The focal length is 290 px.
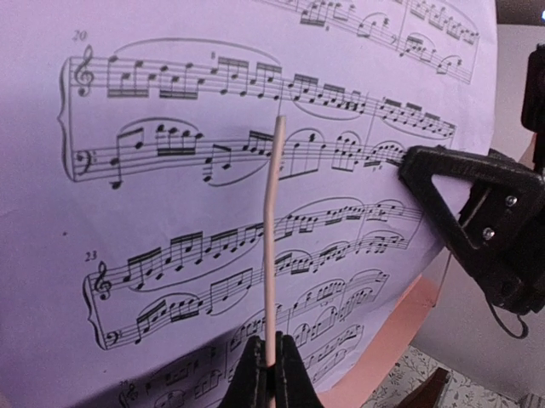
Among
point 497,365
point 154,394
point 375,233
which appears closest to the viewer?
point 154,394

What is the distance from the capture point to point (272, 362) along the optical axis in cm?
7.5

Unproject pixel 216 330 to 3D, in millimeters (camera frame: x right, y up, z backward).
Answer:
(-18, -45, -93)

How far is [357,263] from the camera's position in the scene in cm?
13.3

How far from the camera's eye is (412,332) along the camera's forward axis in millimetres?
249

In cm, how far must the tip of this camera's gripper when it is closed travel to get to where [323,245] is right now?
4.5

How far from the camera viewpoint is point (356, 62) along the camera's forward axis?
0.085 meters

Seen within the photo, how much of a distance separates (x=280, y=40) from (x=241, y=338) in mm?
103

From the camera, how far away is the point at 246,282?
0.096 meters

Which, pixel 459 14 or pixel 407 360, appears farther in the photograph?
pixel 407 360

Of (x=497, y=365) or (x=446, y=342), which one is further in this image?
(x=446, y=342)

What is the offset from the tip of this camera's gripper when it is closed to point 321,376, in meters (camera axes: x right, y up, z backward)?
(0.035, -0.068, -0.076)

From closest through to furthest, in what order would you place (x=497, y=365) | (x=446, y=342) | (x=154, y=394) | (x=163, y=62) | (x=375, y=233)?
(x=163, y=62) → (x=154, y=394) → (x=375, y=233) → (x=497, y=365) → (x=446, y=342)

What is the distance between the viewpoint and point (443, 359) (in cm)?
69.2

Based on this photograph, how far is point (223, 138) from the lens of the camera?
75 mm

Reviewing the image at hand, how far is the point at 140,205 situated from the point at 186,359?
0.190 ft

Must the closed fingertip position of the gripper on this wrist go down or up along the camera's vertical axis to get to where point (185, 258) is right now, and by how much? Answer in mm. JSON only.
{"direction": "up", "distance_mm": 36}

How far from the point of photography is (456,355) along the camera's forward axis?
65.8 centimetres

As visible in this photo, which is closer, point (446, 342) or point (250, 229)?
point (250, 229)

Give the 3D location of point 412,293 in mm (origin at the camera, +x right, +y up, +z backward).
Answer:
(175, -115, -315)

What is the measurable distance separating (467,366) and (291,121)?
946mm

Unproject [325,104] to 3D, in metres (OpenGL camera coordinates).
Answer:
(0.018, 0.030, -0.087)

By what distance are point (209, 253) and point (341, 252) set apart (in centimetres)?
6.5

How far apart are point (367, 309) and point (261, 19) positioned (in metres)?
0.167

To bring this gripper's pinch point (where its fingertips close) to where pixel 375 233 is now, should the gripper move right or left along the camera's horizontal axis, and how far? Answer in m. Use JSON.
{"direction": "right", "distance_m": 0.049}

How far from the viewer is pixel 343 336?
0.543 ft

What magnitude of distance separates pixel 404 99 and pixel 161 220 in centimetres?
9.8
